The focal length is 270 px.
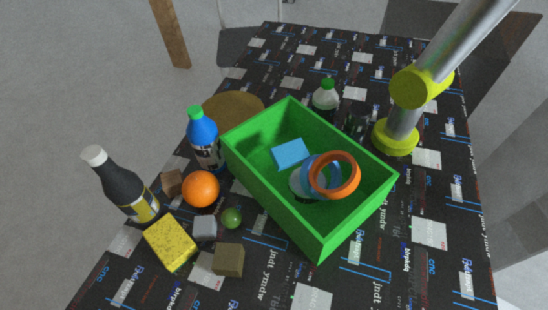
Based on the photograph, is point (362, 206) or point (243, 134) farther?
point (243, 134)

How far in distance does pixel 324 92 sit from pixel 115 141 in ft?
5.556

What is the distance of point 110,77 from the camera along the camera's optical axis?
227.2 cm

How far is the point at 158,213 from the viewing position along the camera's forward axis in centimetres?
54.9

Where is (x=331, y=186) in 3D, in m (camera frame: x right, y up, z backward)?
(0.122, -0.068, -0.569)

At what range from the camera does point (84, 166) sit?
169.6 centimetres

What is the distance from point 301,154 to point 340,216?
0.159m

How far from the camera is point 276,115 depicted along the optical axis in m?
0.634

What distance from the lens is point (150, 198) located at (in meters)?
0.514

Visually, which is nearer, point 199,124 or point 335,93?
point 199,124

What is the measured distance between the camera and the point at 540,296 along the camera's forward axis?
1021 millimetres

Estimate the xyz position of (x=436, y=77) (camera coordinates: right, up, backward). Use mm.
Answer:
(299, 143, -491)

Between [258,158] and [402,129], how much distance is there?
347mm

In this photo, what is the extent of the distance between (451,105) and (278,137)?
510 millimetres

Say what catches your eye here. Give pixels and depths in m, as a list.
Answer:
- ball (231, 217): 0.531 m
- sponge (170, 243): 0.510 m
- block (228, 259): 0.474 m

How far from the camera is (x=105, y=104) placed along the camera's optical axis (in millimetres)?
2053

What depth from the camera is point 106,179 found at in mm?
429

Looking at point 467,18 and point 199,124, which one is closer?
point 467,18
